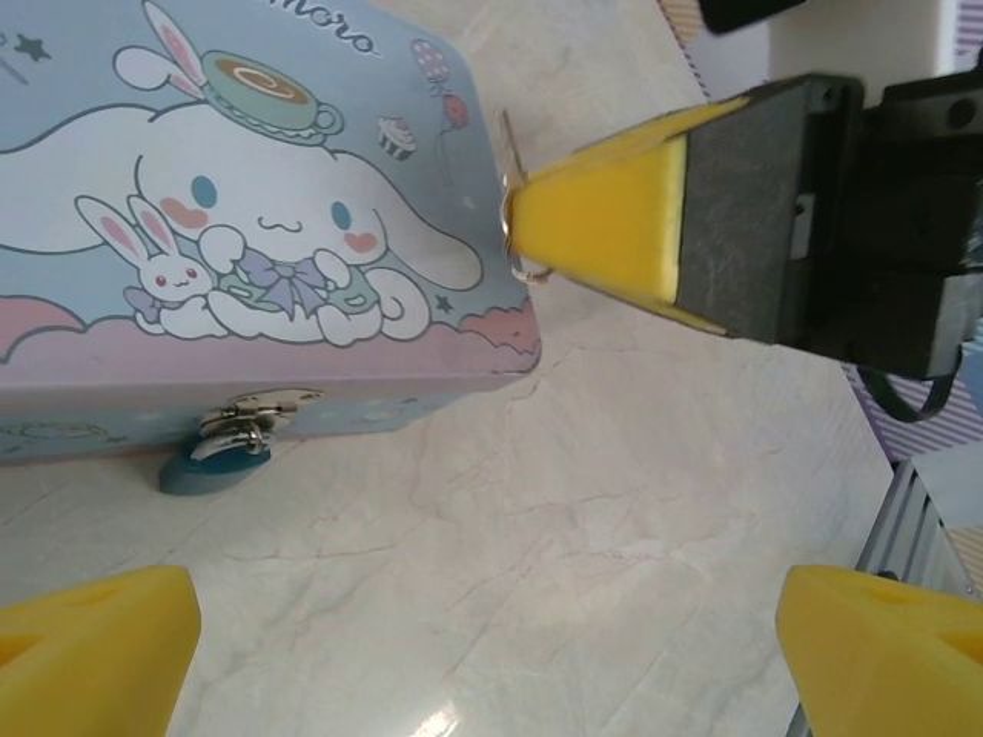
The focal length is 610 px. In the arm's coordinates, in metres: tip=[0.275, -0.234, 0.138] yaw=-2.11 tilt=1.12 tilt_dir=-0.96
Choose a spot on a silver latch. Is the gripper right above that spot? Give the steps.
Silver latch: at (254, 412)
Where the gripper would land: (222, 650)
Offset right in the picture ≈ -0.021 m (as if seen from straight overhead; perspective puts the point's pixel right of the landing spot)
Offset up in the picture ≈ 0.049 m
Picture right, in the arm's axes = (cos(yaw), sin(yaw)) = (cos(-2.11), sin(-2.11)) = (-0.513, -0.858)
Picture up, in the arm's axes = (-sin(yaw), cos(yaw)) = (0.858, -0.513)
Move = offset right × picture right + offset up × picture up = -0.021 × (-0.513, -0.858) + 0.049 × (0.858, -0.513) = (0.053, -0.007) m
New position = tip + move = (0.275, -0.234) + (0.053, -0.007) = (0.328, -0.241) m
Distance to move = √(0.053² + (-0.007)²) = 0.053 m
Lined up (within 0.02 m)? 0.053 ≥ 0.02, so no
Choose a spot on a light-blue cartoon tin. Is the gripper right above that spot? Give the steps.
Light-blue cartoon tin: at (232, 231)
Where the gripper would land: (222, 650)
Offset right in the picture ≈ -0.041 m
Offset up in the picture ≈ 0.082 m
Picture right, in the arm's axes = (cos(yaw), sin(yaw)) = (cos(-2.11), sin(-2.11)) = (-0.513, -0.858)
Picture up, in the arm's axes = (-sin(yaw), cos(yaw)) = (0.858, -0.513)
Move = offset right × picture right + offset up × picture up = -0.041 × (-0.513, -0.858) + 0.082 × (0.858, -0.513) = (0.091, -0.007) m
New position = tip + move = (0.275, -0.234) + (0.091, -0.007) = (0.366, -0.241) m
Distance to move = √(0.091² + (-0.007)²) = 0.091 m
Lined up (within 0.02 m)? 0.091 ≥ 0.02, so no
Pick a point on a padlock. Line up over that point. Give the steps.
Padlock: at (212, 462)
Where the gripper would land: (222, 650)
Offset right in the picture ≈ -0.022 m
Offset up in the picture ≈ 0.044 m
Picture right, in the arm's axes = (cos(yaw), sin(yaw)) = (cos(-2.11), sin(-2.11)) = (-0.513, -0.858)
Picture up, in the arm's axes = (-sin(yaw), cos(yaw)) = (0.858, -0.513)
Move = offset right × picture right + offset up × picture up = -0.022 × (-0.513, -0.858) + 0.044 × (0.858, -0.513) = (0.049, -0.004) m
New position = tip + move = (0.275, -0.234) + (0.049, -0.004) = (0.324, -0.238) m
Distance to move = √(0.049² + (-0.004)²) = 0.049 m
Lined up already (within 0.02 m)? 0.049 ≥ 0.02, so no
